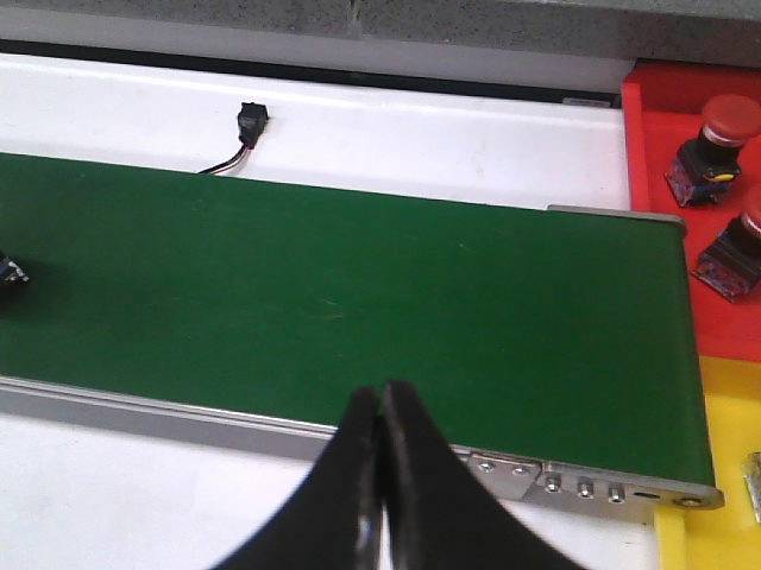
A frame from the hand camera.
Prompt: Would you disagree or agree that, from the camera's view, the small black connector seen at (252, 118) is not on the gripper's left?
Response: disagree

Prompt: Coming at the small black connector seen at (252, 118) from the side nearest the gripper: is that from the right or left in the image?
Response: right

